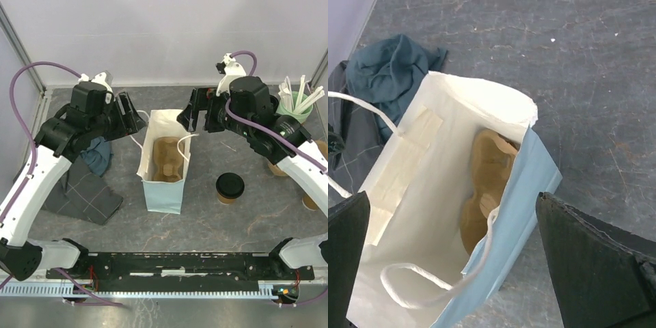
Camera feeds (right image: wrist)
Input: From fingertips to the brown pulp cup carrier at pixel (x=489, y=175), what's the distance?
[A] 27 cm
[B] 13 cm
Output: [A] 27 cm
